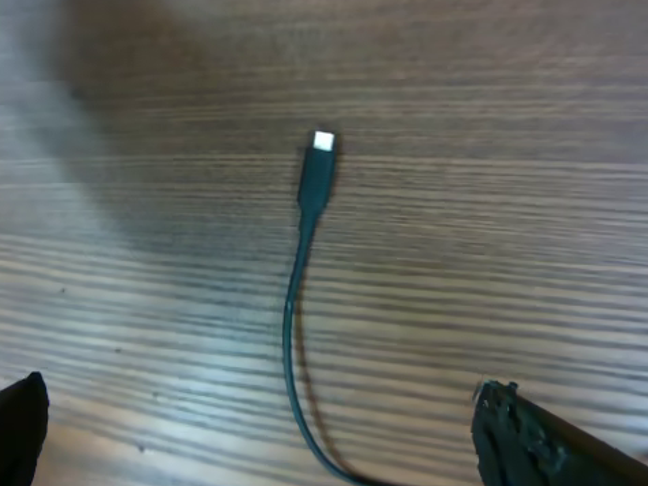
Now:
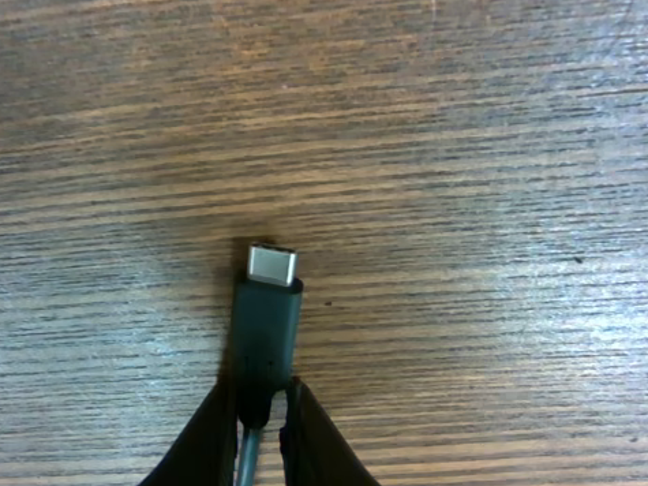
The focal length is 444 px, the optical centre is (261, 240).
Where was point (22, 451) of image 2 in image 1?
[190, 247]
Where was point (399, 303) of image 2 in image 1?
[391, 174]
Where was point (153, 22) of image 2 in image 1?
[299, 35]
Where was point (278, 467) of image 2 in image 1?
[320, 277]
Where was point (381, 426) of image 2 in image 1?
[379, 255]
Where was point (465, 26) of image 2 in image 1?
[423, 42]
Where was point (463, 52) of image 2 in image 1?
[422, 53]
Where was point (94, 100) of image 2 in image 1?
[270, 64]
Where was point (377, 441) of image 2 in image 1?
[377, 266]
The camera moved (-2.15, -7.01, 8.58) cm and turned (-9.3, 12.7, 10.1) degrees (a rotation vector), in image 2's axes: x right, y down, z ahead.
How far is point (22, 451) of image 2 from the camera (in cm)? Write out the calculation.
In image 1: (190, 247)
Lens distortion: small
Without the rotation = (190, 247) rotated by (9.3, -12.7, -10.1) degrees = (79, 195)
Disparity in y = 195 - 451 = -256 px
Pixels from centre = 195 - 240 = -45 px
Depth = (focal length · move down - pixels from centre · move ahead) / disparity = (444 · (-7.01) - (-45) · 8.58) / (-256) = (-3112.44 - (-386.1)) / (-256) = -2726.34 / (-256) = 10.6 cm
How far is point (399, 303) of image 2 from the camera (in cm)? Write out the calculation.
In image 1: (391, 174)
Lens distortion: small
Without the rotation = (391, 174) rotated by (9.3, -12.7, -10.1) degrees = (273, 88)
Disparity in y = 88 - 303 = -215 px
Pixels from centre = 88 - 240 = -152 px
Depth = (focal length · move down - pixels from centre · move ahead) / disparity = (444 · (-7.01) - (-152) · 8.58) / (-215) = (-3112.44 - (-1304.16)) / (-215) = -1808.28 / (-215) = 8.4 cm
